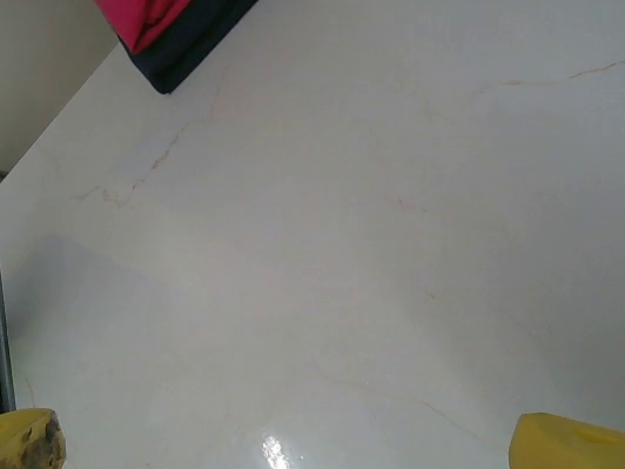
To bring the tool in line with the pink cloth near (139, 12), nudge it left.
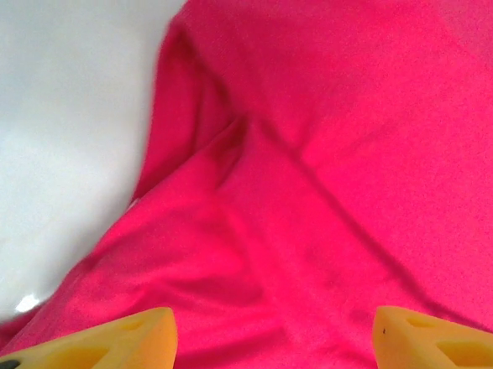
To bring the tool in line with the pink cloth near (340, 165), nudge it right.
